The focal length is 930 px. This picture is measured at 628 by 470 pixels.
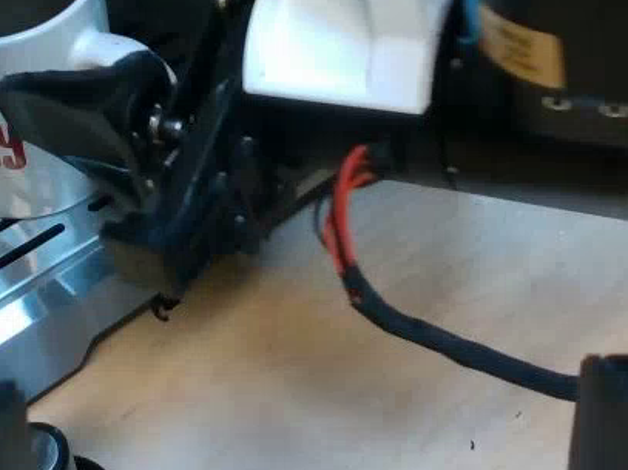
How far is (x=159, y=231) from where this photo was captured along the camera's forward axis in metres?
0.23

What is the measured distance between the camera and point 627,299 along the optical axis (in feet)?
1.46

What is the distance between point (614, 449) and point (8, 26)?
25.6 centimetres

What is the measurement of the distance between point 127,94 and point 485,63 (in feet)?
0.32

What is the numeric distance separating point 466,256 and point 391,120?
22.7 cm

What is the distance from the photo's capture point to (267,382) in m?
0.40

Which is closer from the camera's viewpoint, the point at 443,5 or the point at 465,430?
the point at 443,5

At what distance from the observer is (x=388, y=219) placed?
0.46 m

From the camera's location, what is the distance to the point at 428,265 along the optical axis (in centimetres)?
44.7

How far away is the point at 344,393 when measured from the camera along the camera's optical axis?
0.40m

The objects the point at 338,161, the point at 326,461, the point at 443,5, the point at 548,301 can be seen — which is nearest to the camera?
the point at 443,5

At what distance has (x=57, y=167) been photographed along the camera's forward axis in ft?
1.16

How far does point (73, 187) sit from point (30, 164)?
0.086 ft

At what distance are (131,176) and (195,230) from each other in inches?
1.56

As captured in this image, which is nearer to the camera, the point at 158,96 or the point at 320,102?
the point at 320,102

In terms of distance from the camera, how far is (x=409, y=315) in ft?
1.41

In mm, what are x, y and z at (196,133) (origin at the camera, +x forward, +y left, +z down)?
(239, 30, -26)

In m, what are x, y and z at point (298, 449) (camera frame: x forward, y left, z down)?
(0.385, 0.006, 0.088)

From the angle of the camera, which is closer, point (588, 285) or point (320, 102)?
point (320, 102)

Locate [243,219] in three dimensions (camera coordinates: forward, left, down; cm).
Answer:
(25.2, 1.9, -0.4)

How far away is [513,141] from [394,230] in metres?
0.23

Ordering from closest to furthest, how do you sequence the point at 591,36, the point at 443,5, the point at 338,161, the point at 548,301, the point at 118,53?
the point at 591,36
the point at 443,5
the point at 338,161
the point at 118,53
the point at 548,301

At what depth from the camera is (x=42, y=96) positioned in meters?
0.27
